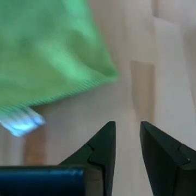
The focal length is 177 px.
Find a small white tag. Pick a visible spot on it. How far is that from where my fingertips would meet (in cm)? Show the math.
Where the fingertips would meet: at (131, 130), depth ≈ 11.0 cm
Small white tag: at (19, 120), depth ≈ 12.4 cm
Ahead = object depth - fingertip depth = 12.4 - 11.0 = 1.4 cm
Right of the fingertips ≈ -7.7 cm
Down from the fingertips ≈ -0.5 cm
Distance = √(ahead² + right² + down²) = √(1.4² + (-7.7)² + (-0.5)²) = 7.8 cm
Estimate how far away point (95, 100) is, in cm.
15.7
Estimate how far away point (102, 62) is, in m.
0.17
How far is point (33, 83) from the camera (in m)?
0.14
